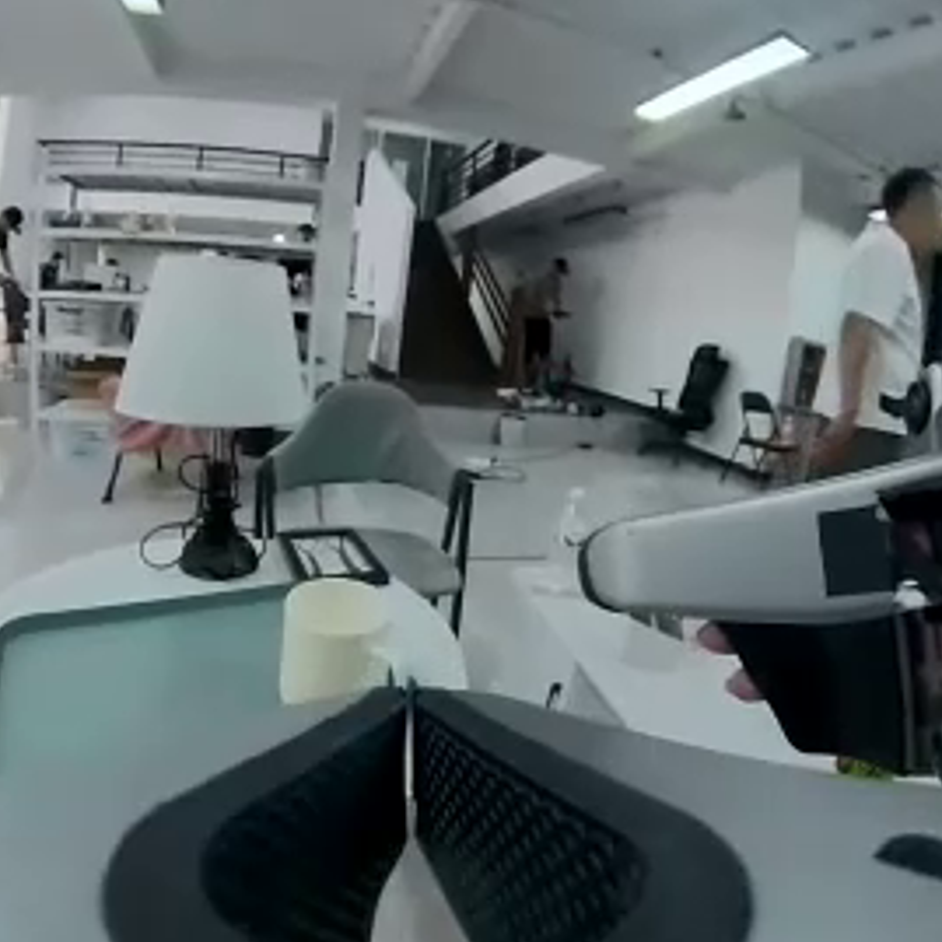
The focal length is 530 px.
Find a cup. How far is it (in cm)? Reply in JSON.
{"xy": [337, 621], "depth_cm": 37.3}
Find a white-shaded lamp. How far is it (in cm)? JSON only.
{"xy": [211, 355], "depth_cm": 49.9}
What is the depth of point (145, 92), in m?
3.36
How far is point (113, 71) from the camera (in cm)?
324.6
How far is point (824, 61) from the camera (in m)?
2.24
